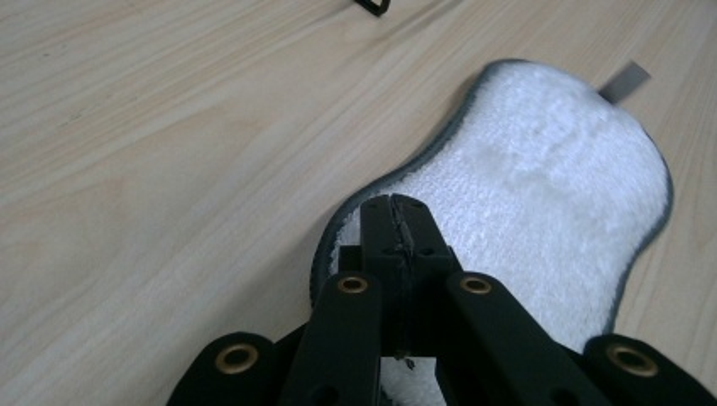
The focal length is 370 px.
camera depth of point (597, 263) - 14.2 cm
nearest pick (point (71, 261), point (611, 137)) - point (71, 261)
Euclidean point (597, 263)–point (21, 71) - 23.2 cm
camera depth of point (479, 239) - 12.4 cm
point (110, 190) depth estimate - 12.5 cm
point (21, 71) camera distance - 13.8 cm
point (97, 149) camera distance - 13.0 cm
